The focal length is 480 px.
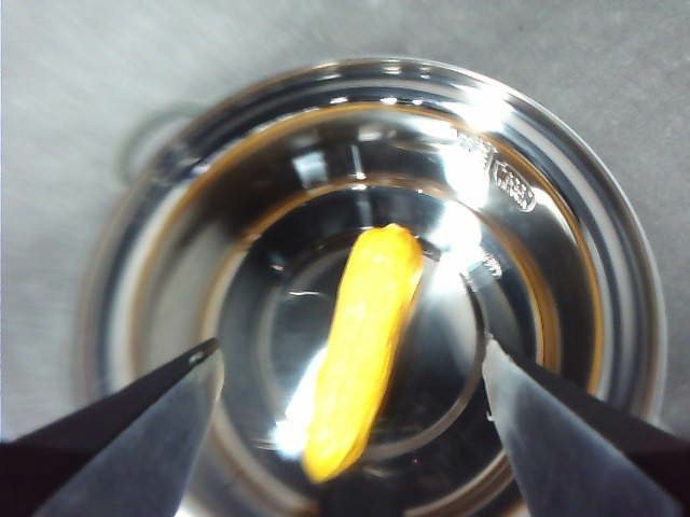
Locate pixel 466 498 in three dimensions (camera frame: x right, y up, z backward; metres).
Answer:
(0.047, -0.100, -0.202)

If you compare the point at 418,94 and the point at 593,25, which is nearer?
the point at 418,94

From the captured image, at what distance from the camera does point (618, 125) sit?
14.07 inches

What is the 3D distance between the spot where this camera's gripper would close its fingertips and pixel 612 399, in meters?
0.110

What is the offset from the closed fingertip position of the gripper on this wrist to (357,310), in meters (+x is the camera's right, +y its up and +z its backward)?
(0.002, -0.001, -0.112)

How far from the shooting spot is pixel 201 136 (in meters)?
0.241

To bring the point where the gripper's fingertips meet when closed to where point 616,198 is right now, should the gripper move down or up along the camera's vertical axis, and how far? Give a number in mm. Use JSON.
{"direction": "up", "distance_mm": 50}

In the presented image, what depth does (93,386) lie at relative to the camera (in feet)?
0.648

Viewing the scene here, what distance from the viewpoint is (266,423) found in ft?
0.882

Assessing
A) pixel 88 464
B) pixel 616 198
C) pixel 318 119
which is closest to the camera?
pixel 88 464

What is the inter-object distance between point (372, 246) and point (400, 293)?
0.029 m

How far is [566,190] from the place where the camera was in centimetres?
22.3

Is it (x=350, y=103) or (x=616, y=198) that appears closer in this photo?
(x=616, y=198)

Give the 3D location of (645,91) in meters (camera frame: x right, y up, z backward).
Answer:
(0.218, 0.124, -0.364)

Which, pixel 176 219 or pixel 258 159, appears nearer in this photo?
pixel 176 219

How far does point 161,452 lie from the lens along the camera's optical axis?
3.81 inches

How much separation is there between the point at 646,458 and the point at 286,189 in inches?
9.40

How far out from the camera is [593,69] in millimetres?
377

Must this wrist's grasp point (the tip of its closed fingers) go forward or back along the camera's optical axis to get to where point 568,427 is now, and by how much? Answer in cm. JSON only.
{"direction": "back", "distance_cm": 4.2}

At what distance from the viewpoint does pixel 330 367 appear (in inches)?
9.46

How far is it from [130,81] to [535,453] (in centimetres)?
44.9

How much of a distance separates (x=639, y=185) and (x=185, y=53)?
0.385m

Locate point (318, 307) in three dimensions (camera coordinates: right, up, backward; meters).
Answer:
(-0.021, -0.031, -0.293)

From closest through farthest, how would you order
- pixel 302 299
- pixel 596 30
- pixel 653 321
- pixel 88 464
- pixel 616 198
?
pixel 88 464 < pixel 653 321 < pixel 616 198 < pixel 302 299 < pixel 596 30

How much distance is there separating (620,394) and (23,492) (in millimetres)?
184

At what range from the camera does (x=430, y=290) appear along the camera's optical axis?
0.301m

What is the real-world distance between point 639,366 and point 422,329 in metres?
0.132
